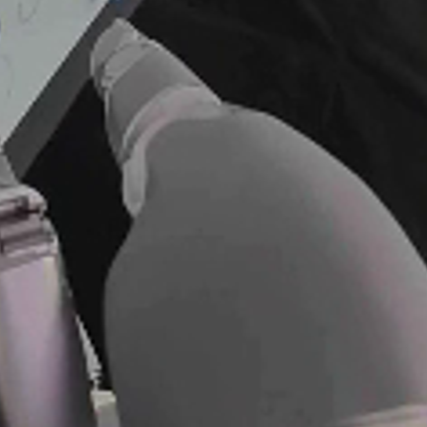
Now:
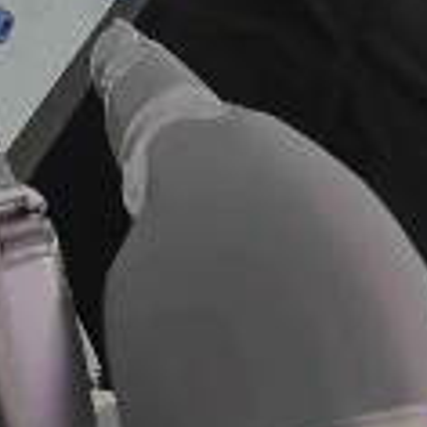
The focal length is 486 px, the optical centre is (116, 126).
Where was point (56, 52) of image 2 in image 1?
[45, 56]
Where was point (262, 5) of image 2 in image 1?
[255, 8]
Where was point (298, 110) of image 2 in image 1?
[291, 113]
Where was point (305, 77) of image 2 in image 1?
[299, 81]
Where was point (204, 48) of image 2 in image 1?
[197, 52]
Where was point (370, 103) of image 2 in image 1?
[364, 106]
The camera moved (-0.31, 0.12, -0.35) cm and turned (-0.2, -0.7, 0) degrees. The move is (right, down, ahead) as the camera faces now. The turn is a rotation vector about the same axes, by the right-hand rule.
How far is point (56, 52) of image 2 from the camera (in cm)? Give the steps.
Same point in image 1: (45, 56)
Lens distortion: too large to triangulate
Depth by eye ~ 34.1 cm
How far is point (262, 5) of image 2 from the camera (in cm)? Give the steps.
Same point in image 1: (255, 8)
Lens distortion: too large to triangulate
Depth by eye ~ 93.7 cm
